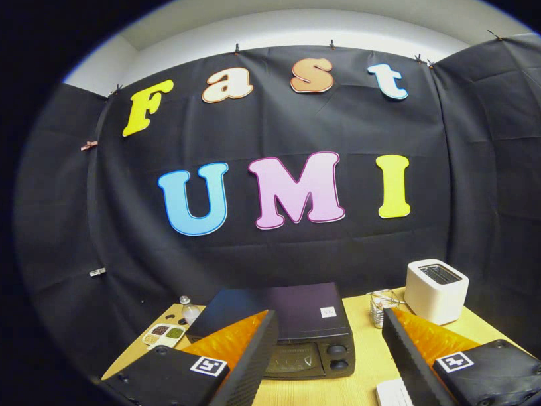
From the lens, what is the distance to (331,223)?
33.10 inches

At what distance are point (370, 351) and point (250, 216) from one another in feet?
2.243

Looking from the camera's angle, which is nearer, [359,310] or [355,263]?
[359,310]

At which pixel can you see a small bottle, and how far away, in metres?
(188,308), 0.505 metres

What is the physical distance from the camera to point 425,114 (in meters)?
0.824

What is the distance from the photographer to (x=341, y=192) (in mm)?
844

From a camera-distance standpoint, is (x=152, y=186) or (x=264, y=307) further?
(x=152, y=186)

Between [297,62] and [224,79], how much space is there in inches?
14.39

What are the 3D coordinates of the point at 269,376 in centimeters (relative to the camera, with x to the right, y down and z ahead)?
(-3.8, 41.9, 32.4)

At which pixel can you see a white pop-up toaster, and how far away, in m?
(436,290), 0.371 m

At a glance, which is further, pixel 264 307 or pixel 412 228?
pixel 412 228

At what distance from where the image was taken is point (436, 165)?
32.20 inches

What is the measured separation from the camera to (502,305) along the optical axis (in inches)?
17.52

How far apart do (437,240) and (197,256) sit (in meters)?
1.125

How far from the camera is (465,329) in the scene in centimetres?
29.9

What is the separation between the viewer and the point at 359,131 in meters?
0.851

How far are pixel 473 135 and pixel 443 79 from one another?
1.503 feet

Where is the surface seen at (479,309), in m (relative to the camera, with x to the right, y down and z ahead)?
(1.037, 0.625, 0.584)

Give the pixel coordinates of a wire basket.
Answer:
(383,307)

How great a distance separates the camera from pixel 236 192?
0.871 metres

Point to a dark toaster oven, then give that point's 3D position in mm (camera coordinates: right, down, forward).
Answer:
[294,319], at (32, 252, 357)
